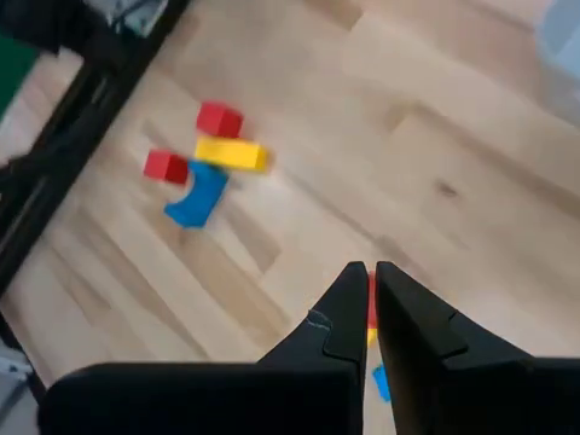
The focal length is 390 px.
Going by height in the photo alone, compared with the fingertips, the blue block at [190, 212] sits higher.
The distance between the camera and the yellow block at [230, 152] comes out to 37.8 cm.
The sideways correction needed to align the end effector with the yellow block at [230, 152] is 11.8 cm left.
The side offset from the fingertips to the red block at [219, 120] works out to 12.8 cm left.
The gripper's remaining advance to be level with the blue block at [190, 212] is 26.1 cm.
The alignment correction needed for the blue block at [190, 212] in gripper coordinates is 15.7 cm left and 7.4 cm down.
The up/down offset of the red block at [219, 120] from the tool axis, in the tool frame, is 1.0 cm up.
